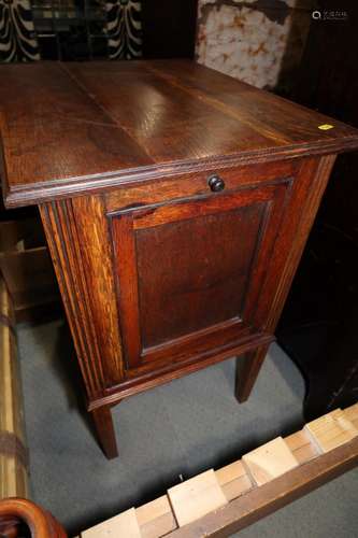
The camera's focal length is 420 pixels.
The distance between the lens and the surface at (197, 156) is 585 mm.
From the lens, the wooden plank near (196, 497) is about 771 mm away.
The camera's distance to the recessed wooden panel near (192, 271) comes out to 745 mm.
